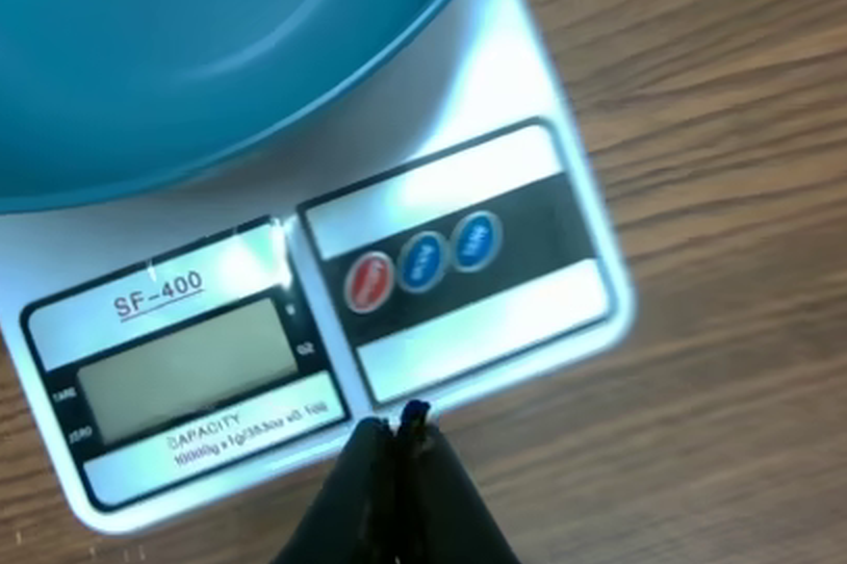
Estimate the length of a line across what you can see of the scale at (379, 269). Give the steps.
True size ≈ 15.1 cm
Opposite edges: (13, 359), (577, 139)
Size in pixels = √((577 - 13)² + (359 - 139)²) = 605 px
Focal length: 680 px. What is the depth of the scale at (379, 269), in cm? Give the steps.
Distance = focal length · true size / size in pixels = 680 · 15.1 / 605 = 17.0 cm
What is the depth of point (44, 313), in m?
0.165
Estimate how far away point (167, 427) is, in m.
0.167
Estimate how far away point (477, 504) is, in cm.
6.9
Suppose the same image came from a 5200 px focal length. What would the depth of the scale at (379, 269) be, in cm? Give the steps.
Distance = focal length · true size / size in pixels = 5200 · 15.1 / 605 = 129.8 cm
